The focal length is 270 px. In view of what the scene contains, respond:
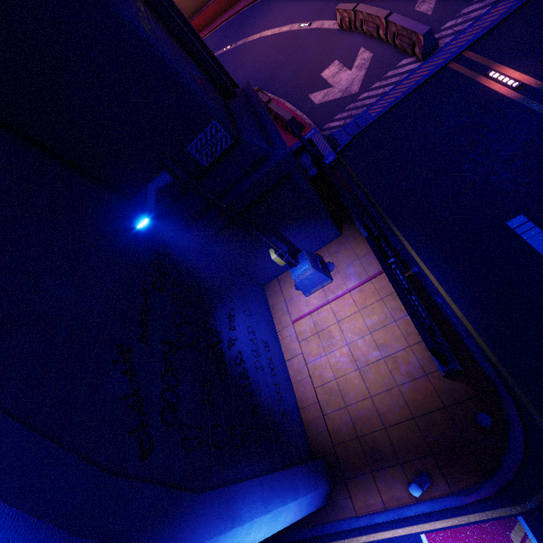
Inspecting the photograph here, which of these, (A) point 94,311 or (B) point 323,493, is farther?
(B) point 323,493

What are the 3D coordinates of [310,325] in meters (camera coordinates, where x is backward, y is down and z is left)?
(-8.46, 1.68, -1.20)

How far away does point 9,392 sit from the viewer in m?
3.10

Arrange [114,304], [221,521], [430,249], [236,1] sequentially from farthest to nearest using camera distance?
1. [236,1]
2. [430,249]
3. [114,304]
4. [221,521]

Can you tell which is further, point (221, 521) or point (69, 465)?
point (221, 521)

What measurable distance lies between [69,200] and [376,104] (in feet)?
35.5

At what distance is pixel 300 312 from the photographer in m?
8.84

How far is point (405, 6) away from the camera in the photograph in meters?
11.8

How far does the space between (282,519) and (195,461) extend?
216 cm

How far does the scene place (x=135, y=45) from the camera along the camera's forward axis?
4531 millimetres

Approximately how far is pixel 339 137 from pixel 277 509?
11722 mm

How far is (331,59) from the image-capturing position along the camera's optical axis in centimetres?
1361

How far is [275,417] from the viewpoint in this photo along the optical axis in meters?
6.62

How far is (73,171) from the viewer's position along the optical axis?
5.67 m

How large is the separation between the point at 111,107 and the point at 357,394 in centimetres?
833

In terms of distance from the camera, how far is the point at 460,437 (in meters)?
5.51

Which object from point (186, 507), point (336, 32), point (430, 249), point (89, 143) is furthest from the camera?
point (336, 32)

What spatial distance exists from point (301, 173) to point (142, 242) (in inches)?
220

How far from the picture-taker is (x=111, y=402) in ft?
12.8

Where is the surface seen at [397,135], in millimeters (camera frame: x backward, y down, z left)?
(-9477, -4753, -4398)

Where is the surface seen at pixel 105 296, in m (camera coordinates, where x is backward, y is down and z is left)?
(-4.71, 0.43, 2.88)

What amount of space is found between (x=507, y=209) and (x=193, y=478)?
886 centimetres

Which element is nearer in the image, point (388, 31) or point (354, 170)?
point (354, 170)
